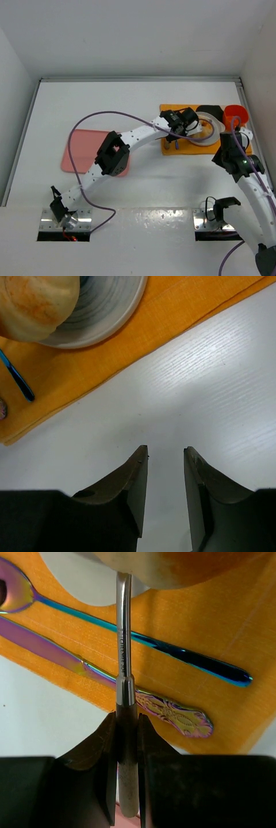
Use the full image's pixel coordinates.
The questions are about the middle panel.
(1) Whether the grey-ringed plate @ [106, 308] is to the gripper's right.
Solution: No.
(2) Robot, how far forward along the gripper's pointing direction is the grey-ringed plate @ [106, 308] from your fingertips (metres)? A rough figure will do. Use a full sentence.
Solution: Only counting the approach direction, the grey-ringed plate @ [106, 308] is forward of the fingertip plane by 0.17 m.
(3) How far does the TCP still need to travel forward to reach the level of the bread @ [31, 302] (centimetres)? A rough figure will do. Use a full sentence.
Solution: To be level with the bread @ [31, 302], the gripper must still advance 10 cm.
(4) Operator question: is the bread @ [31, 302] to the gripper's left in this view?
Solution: Yes.
